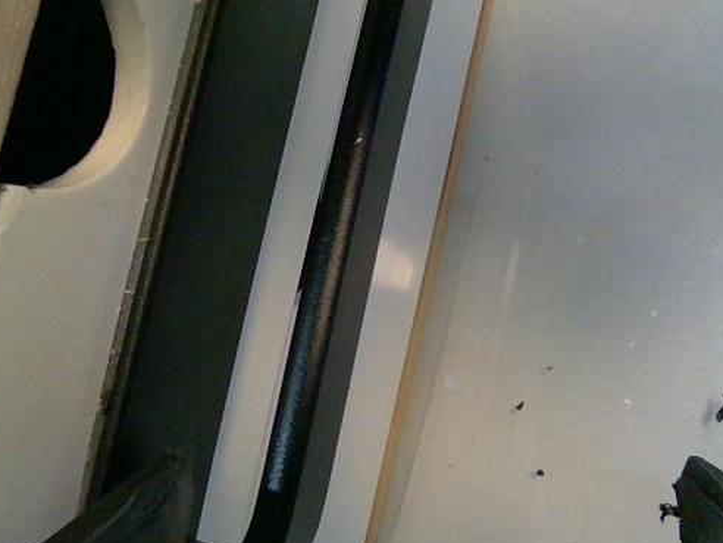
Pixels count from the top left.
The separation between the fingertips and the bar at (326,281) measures 0.037 m.
